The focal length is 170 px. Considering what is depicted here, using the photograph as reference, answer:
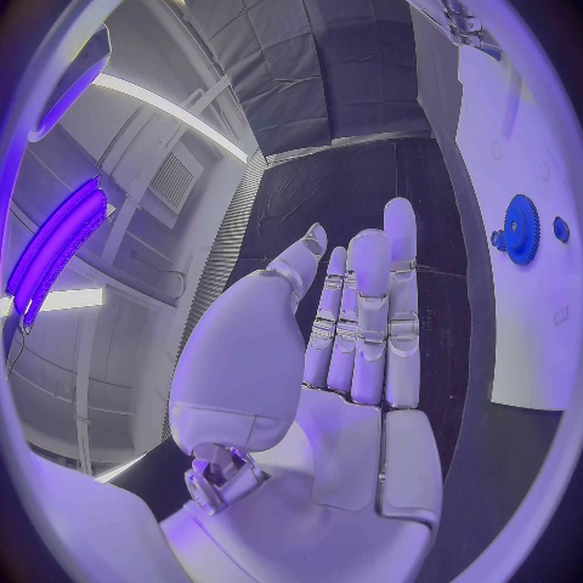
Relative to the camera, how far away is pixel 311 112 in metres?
0.90

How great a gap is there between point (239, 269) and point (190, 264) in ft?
2.40

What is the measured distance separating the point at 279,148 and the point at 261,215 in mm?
529

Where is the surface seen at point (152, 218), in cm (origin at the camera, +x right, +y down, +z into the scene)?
(-153.0, -64.8, 131.5)

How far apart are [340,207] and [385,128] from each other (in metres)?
0.66

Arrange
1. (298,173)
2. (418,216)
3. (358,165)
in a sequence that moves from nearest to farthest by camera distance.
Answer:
(418,216), (358,165), (298,173)

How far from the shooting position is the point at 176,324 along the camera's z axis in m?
1.28

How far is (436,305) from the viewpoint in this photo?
0.57 metres

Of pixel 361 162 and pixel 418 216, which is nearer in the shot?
pixel 418 216

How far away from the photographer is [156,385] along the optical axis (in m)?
1.09

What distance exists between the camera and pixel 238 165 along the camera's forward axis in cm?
168.9

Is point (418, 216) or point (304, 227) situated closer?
point (418, 216)

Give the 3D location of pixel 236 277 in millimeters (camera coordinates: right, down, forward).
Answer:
(-396, -86, 1076)

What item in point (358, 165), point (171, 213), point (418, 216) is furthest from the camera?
point (171, 213)

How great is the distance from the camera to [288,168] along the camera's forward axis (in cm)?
121.2

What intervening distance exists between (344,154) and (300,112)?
40.6 centimetres

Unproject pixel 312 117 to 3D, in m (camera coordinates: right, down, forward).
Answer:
(0.130, -1.013, 0.927)

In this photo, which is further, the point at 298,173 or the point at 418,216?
the point at 298,173

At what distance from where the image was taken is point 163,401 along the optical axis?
40.26 inches

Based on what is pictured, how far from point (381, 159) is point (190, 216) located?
1978mm

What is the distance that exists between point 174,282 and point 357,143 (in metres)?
1.94

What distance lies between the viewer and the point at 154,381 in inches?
43.54

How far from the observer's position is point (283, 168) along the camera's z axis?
124.6 centimetres
